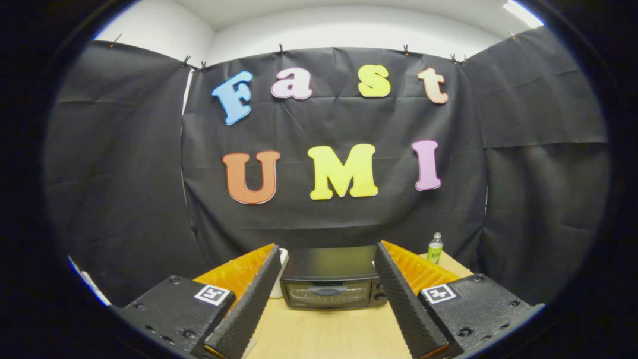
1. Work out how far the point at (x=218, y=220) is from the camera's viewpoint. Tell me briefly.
Approximately 90.5 centimeters.
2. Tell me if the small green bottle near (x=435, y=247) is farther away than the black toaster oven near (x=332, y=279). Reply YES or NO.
YES.
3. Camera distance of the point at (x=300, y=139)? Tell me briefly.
It's about 97.1 centimeters away.
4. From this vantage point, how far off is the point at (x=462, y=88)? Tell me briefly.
88.6 centimeters from the camera.
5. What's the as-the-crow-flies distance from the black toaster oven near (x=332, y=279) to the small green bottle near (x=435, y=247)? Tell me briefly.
I get 47.0 centimeters.
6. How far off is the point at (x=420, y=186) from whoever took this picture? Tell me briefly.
I'd estimate 94.4 centimeters.
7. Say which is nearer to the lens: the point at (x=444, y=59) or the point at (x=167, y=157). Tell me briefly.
Pretty sure it's the point at (x=167, y=157).
